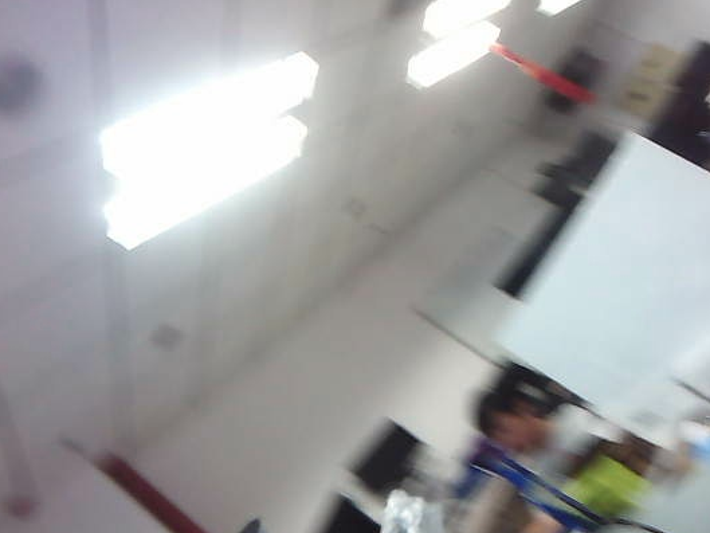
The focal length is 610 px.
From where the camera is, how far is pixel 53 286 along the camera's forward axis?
2413 millimetres

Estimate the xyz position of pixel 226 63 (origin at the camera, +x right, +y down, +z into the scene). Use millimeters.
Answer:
(-513, -809, 2501)

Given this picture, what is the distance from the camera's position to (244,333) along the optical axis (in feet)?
13.27

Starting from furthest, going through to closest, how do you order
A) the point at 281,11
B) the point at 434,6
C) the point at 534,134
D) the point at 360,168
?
the point at 534,134
the point at 360,168
the point at 434,6
the point at 281,11

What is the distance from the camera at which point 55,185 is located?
216.2 centimetres

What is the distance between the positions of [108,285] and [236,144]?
2.727ft

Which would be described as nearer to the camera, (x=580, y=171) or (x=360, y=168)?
(x=360, y=168)

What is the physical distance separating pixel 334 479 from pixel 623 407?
126.43 inches

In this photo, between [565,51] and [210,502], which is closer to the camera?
[210,502]

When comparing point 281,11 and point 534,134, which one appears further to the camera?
point 534,134

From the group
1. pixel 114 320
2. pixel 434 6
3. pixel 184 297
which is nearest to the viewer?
pixel 114 320

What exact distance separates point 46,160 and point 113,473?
211.0cm

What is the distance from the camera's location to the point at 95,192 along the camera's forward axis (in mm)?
2330

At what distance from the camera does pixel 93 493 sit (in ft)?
10.70

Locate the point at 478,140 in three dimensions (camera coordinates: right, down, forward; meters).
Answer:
(1.112, -1.135, 5.492)

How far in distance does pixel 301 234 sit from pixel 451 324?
5.547ft

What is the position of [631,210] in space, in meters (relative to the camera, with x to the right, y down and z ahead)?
(0.341, -0.070, 0.744)

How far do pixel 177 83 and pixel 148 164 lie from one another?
1.085 ft

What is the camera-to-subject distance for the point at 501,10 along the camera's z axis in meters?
4.20

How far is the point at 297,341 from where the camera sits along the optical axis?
467.7cm

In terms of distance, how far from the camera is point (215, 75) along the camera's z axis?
98.11 inches

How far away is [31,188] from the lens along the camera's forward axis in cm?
209.1

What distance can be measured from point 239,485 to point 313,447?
54.2 centimetres
